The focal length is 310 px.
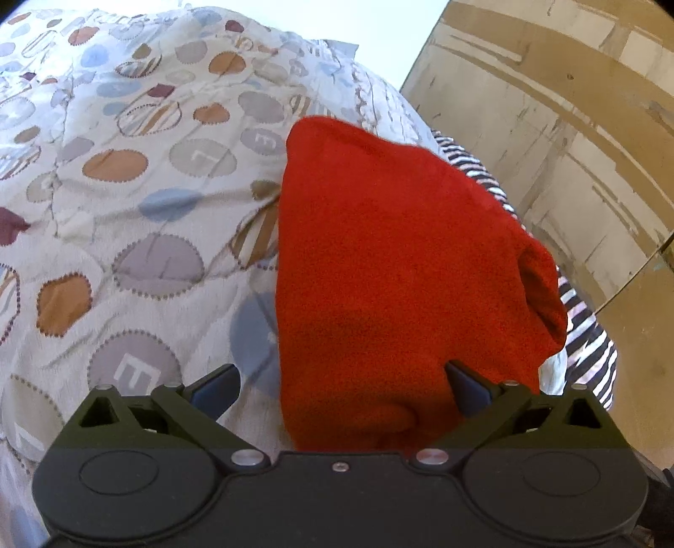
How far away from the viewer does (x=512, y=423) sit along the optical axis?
73 mm

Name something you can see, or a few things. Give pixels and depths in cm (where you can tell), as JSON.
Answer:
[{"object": "red garment", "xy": [396, 270]}, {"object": "dotted quilt", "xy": [127, 190], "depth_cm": 20.6}]

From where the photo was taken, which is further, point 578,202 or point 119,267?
point 578,202

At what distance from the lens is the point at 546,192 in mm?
713

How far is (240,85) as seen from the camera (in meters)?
0.369

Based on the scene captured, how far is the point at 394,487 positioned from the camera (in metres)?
0.051

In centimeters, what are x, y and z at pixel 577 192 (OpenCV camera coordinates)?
(61.8, -25.8, 62.3)

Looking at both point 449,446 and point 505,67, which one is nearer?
point 449,446

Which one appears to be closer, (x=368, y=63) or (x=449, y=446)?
(x=449, y=446)

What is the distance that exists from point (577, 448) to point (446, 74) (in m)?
1.436

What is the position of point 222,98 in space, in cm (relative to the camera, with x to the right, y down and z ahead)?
(-15.6, -25.2, 33.7)

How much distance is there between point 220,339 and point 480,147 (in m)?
1.071

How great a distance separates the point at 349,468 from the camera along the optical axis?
0.057 metres

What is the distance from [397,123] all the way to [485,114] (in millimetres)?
623

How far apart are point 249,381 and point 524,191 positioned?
3.017ft

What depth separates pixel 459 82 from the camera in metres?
0.987

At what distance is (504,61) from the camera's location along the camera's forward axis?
0.775 m

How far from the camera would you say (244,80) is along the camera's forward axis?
38.1 cm
